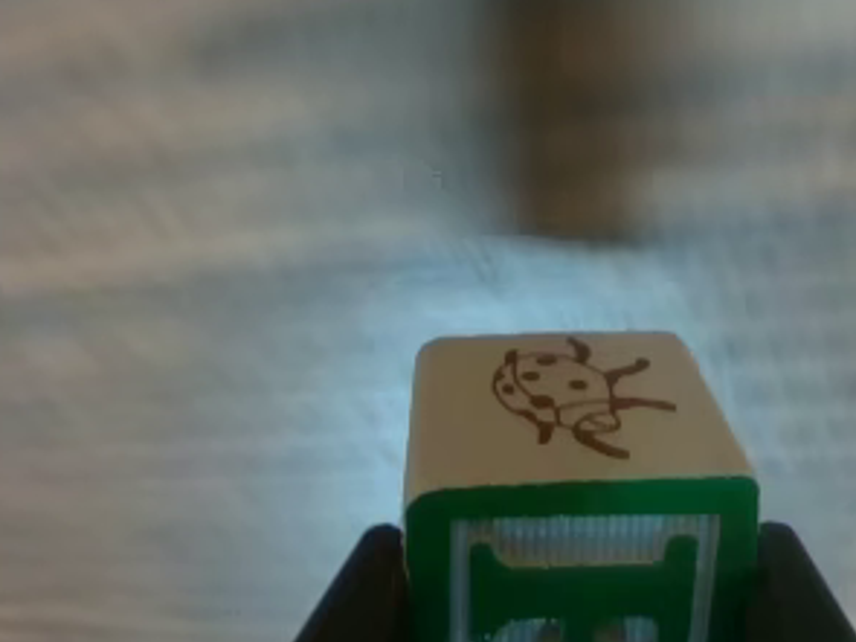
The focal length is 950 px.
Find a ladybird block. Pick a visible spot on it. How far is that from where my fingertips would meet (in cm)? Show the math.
Where the fingertips would meet: at (552, 582), depth ~ 9.5 cm
Ladybird block: at (581, 495), depth ~ 7.6 cm
Forward = object depth - fingertip depth = 7.6 - 9.5 = -1.9 cm
Right of the fingertips ~ 0.3 cm
Down from the fingertips ~ -1.4 cm
Straight-line distance = sqrt(forward**2 + right**2 + down**2) = sqrt((-1.9)**2 + 0.3**2 + (-1.4)**2) = 2.4 cm
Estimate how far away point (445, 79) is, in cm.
13.3
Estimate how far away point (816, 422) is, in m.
0.151
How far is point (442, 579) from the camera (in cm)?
7.6
